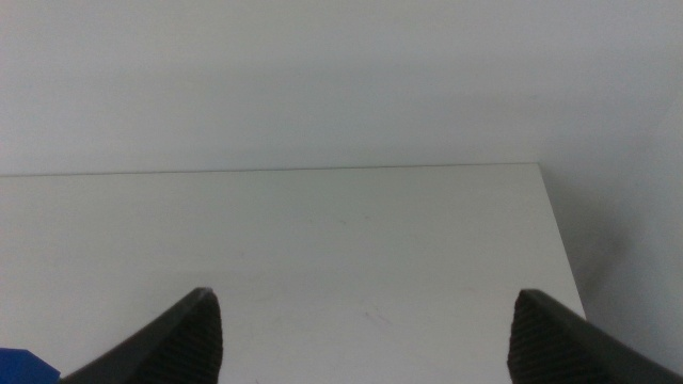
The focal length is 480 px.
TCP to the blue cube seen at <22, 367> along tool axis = 21 centimeters
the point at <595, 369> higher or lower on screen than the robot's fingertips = lower
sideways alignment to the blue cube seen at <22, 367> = 26 centimeters left
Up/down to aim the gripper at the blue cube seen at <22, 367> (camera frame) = down
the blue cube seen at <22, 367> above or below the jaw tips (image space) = below
